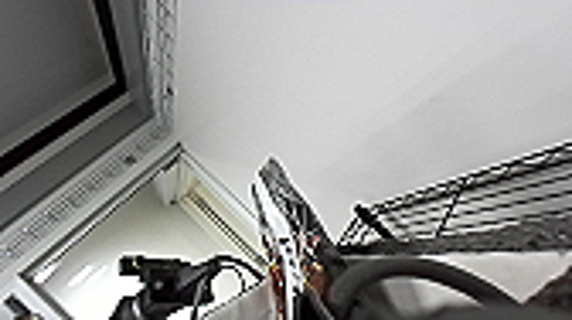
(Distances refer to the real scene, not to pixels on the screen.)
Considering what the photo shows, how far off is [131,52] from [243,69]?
629 millimetres

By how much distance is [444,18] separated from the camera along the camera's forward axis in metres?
0.43

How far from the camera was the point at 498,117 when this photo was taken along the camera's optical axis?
469mm

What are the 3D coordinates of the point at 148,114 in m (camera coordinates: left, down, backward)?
(0.663, -0.250, -1.520)

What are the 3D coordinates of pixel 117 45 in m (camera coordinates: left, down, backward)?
(0.741, -0.541, -1.369)

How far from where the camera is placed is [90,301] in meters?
2.56

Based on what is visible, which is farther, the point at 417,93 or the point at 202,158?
the point at 202,158

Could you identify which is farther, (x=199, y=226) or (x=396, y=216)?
(x=199, y=226)

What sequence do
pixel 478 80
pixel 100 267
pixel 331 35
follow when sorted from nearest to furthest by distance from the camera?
pixel 478 80
pixel 331 35
pixel 100 267

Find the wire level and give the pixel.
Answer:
[481, 205]

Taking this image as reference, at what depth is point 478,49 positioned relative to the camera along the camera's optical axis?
1.416 feet

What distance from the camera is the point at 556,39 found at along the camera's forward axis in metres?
0.37

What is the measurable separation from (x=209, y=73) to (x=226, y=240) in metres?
2.20

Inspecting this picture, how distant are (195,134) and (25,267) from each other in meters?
0.92

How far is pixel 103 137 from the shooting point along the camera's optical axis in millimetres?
1502

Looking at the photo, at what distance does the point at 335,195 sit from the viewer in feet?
3.14

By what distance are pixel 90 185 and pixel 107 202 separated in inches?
4.51

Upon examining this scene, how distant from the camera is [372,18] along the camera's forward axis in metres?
0.51
